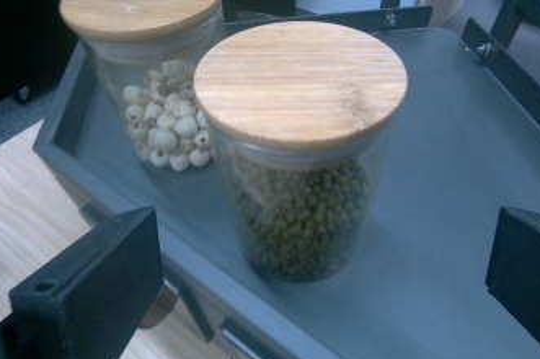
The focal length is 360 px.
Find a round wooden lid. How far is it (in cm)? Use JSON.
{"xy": [299, 82], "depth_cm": 10.1}
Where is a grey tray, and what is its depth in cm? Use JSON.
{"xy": [398, 327], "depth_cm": 13.8}
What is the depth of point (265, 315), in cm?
12.1
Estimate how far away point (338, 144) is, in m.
0.088
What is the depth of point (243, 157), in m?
0.098
